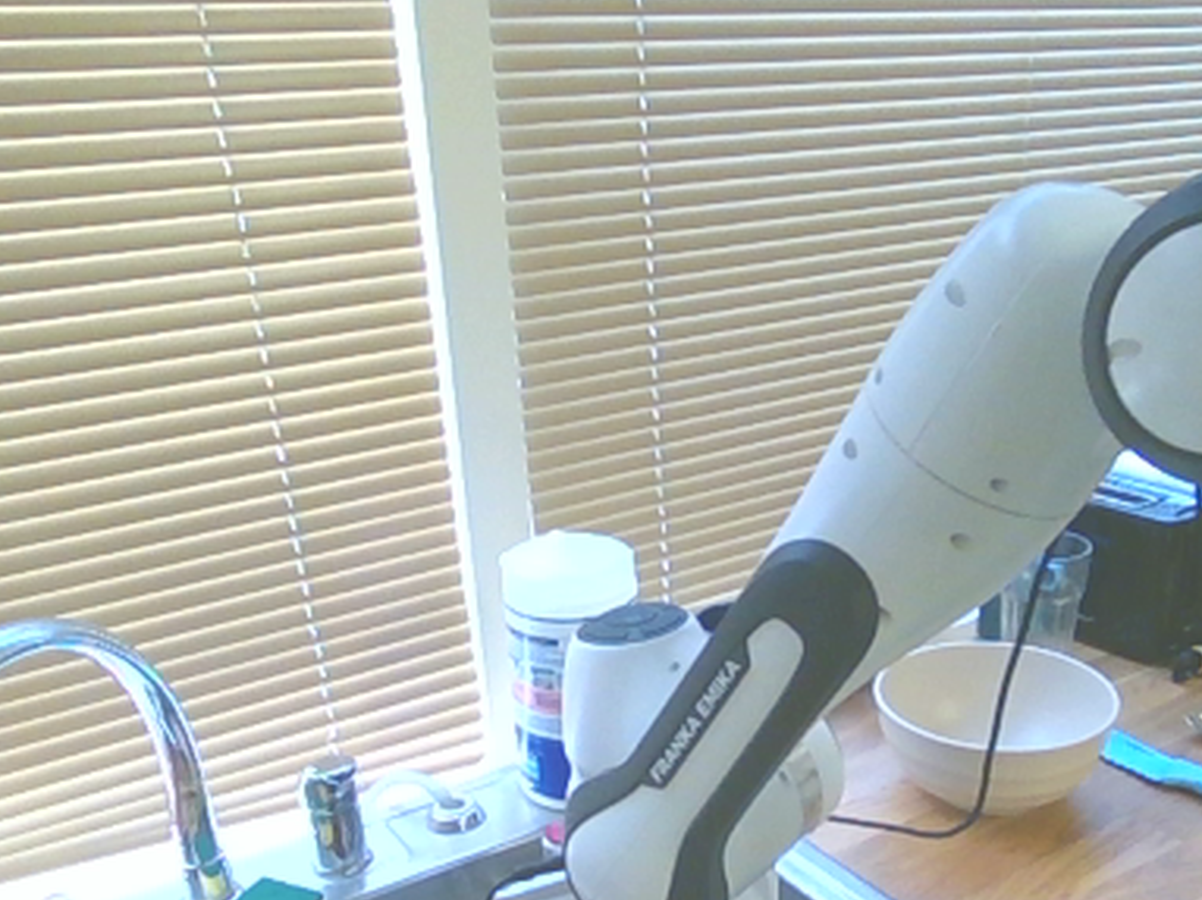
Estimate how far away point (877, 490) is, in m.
0.525
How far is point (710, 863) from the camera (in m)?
0.606
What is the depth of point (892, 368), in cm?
51.3
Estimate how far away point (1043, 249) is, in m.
0.457
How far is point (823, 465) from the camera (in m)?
0.554
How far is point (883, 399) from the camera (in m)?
0.517
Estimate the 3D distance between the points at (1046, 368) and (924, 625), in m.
0.126
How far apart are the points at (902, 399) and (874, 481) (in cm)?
3.8
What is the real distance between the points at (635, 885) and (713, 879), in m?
0.039
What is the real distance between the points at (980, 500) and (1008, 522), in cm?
1.6
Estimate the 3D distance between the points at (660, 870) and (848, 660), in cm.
15.1
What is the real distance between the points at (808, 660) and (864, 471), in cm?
8.5
